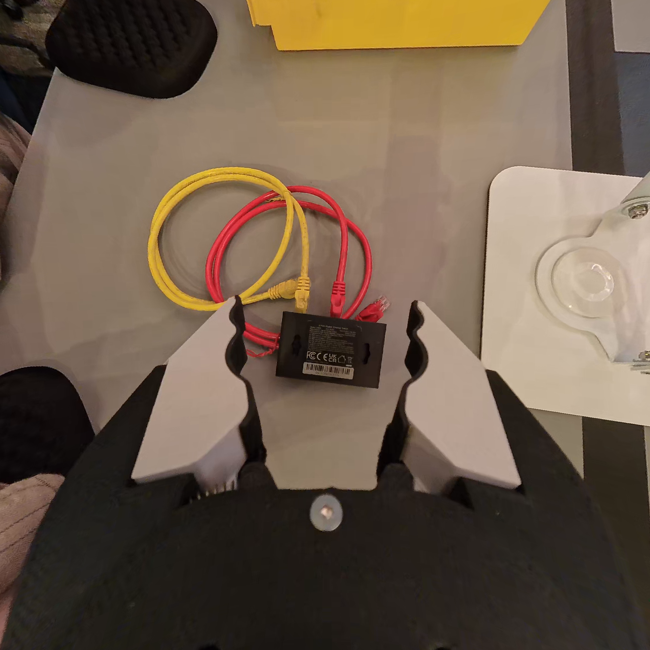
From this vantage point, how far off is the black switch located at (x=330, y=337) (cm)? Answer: about 21.6 cm
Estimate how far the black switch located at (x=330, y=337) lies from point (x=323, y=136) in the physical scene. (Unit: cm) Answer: about 22.0 cm
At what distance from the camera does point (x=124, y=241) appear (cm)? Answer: about 27.6 cm
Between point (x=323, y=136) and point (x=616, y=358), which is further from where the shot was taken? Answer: point (x=323, y=136)
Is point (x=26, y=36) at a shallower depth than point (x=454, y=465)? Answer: nope
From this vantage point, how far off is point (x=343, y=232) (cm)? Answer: about 23.4 cm
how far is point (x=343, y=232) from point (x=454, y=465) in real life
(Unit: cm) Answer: about 20.6 cm
